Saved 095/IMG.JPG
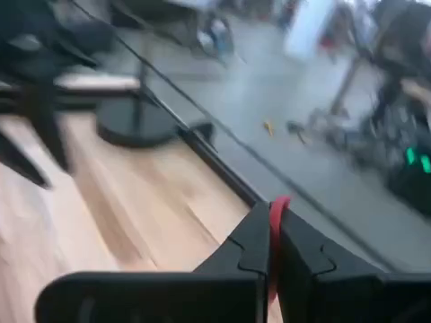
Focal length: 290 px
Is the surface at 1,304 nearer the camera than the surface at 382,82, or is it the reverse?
Of the surface at 1,304 and the surface at 382,82, the camera is closer to the surface at 1,304.

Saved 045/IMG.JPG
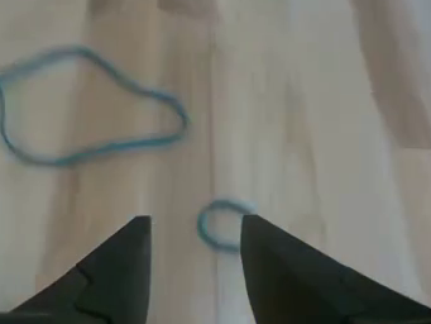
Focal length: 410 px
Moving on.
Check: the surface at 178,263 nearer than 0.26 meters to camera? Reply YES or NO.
YES

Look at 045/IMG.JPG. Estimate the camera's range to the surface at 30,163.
From where the picture was taken, the surface at 30,163 is about 0.19 meters away.

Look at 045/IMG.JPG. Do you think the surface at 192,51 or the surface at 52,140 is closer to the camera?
When the surface at 192,51 and the surface at 52,140 are compared by distance to the camera, the closer is the surface at 52,140.

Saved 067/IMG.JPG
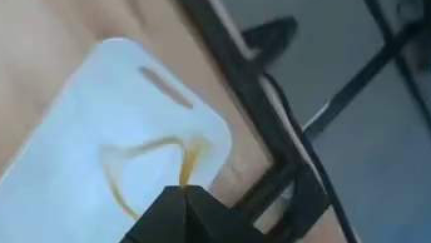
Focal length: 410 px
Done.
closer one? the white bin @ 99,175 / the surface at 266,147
Between the white bin @ 99,175 and the surface at 266,147, the lens is nearest to the white bin @ 99,175.

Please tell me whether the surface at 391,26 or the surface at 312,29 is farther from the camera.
Of the surface at 391,26 and the surface at 312,29, the camera is farther from the surface at 391,26.

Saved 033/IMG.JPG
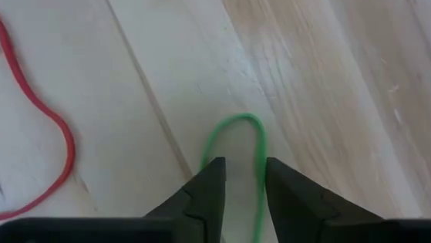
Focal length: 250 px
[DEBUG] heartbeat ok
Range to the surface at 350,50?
Relative to the camera, the surface at 350,50 sits at a depth of 0.10 meters.

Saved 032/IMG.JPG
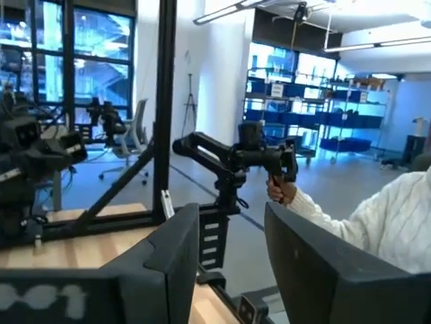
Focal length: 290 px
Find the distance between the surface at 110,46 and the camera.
Measured from the camera, the surface at 110,46 is 4.29 meters away.

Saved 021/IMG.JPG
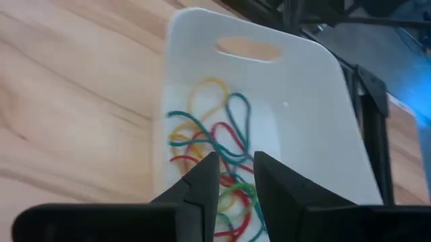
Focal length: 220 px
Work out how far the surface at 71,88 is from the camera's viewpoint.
As far as I can tell, the surface at 71,88 is 0.16 meters from the camera.

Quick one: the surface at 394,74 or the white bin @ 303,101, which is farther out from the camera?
Of the pair the white bin @ 303,101 and the surface at 394,74, the one farther out is the surface at 394,74.

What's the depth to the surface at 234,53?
The camera is separated from the surface at 234,53 by 0.24 meters.

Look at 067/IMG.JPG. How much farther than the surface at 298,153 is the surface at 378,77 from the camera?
The distance from the camera to the surface at 378,77 minus the distance to the surface at 298,153 comes out to 1.25 meters.

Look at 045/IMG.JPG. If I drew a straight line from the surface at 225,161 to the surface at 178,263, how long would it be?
The Euclidean distance from the surface at 225,161 to the surface at 178,263 measures 0.06 meters.

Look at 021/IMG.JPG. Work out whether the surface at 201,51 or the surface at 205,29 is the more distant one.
Of the surface at 201,51 and the surface at 205,29, the one sitting further away is the surface at 201,51.

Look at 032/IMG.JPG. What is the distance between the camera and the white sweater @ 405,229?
Looking through the camera, the white sweater @ 405,229 is about 0.75 meters away.

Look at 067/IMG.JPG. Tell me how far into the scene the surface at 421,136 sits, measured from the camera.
The surface at 421,136 is at a depth of 1.85 meters.

